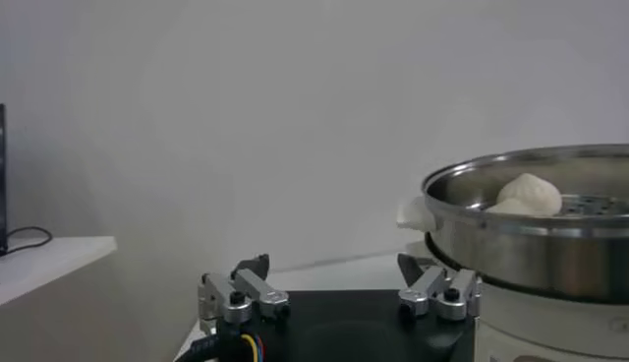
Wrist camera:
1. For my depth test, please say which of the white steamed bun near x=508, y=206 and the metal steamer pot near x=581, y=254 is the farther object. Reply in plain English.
Of the white steamed bun near x=508, y=206 and the metal steamer pot near x=581, y=254, the one sitting further away is the white steamed bun.
